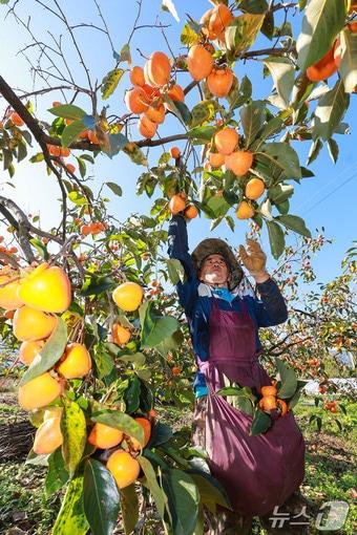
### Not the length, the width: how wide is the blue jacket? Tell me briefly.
0.62 m wide.

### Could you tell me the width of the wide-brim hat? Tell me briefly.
Somewhere near 0.30 m.

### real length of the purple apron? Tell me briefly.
Probably 0.90 m.

